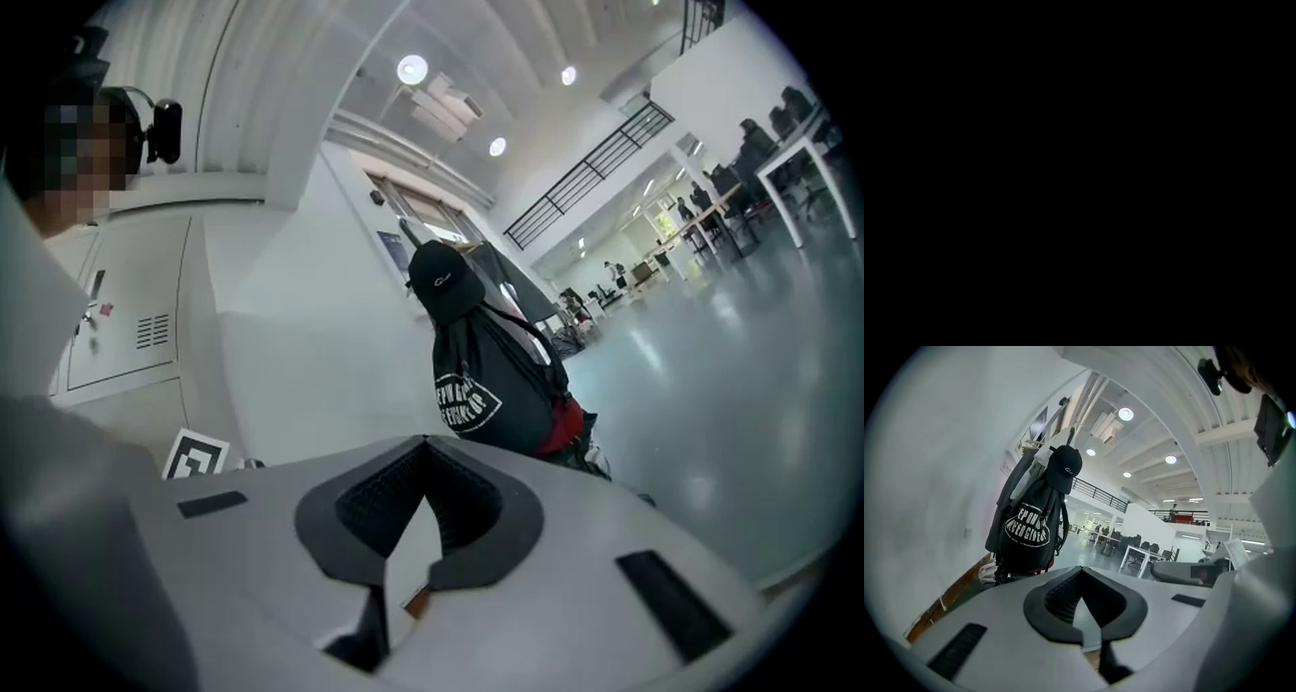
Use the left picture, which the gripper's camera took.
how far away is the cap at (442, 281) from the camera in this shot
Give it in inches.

20.7 inches

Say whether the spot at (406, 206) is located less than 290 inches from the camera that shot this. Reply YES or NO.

YES

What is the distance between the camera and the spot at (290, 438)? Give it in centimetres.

59.0 centimetres

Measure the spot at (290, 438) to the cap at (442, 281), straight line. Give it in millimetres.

714 millimetres

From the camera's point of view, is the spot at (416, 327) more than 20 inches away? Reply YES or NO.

YES

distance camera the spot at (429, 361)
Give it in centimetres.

121.9 centimetres

